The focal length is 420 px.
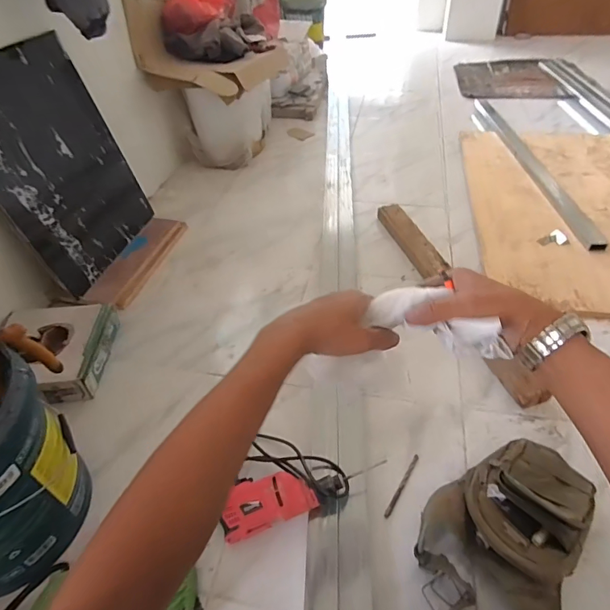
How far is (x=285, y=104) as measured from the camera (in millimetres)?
2040

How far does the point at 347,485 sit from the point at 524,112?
77.03 inches

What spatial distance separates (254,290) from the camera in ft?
3.888

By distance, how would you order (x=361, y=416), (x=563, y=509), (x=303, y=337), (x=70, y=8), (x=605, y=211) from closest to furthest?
1. (x=303, y=337)
2. (x=563, y=509)
3. (x=361, y=416)
4. (x=70, y=8)
5. (x=605, y=211)

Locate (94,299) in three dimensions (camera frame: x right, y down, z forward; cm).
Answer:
(-57.1, -1.3, 117.3)

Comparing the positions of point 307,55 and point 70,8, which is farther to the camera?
point 307,55

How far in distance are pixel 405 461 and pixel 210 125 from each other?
1.361m

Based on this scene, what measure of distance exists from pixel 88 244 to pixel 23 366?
2.147 ft

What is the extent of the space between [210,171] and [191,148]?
11.3 centimetres

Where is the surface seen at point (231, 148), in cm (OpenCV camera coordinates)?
(-27.9, -60.2, 163.3)

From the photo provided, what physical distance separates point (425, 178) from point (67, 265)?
123.0 cm

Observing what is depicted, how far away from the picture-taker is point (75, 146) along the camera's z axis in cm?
115.3

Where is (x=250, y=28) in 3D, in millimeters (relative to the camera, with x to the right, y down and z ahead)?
(-203, -1066, 1636)

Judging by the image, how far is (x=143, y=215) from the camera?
1.372 m

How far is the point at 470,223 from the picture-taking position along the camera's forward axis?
1.322m

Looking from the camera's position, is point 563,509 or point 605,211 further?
point 605,211

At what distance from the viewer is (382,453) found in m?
0.797

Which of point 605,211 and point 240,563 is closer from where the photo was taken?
point 240,563

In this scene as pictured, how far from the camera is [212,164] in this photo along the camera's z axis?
66.37 inches

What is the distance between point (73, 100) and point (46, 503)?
39.09 inches

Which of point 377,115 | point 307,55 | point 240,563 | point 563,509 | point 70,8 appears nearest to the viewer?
point 563,509

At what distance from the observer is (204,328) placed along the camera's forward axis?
1068 millimetres

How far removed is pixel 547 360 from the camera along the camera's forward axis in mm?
384
